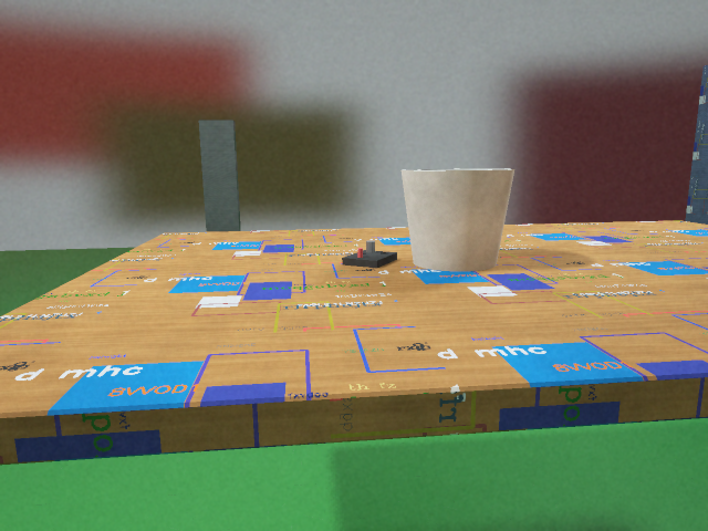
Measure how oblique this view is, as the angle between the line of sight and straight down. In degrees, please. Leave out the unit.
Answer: 79
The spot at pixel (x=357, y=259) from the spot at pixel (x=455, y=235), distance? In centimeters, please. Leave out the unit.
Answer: 13
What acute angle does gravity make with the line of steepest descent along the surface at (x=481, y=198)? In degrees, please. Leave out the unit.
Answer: 8
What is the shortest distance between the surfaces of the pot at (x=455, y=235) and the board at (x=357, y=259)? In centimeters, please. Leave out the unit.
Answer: 2
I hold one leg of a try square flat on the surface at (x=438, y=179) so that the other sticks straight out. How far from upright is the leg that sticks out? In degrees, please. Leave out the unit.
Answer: 82
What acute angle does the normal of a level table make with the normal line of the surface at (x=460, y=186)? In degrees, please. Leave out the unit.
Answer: 82
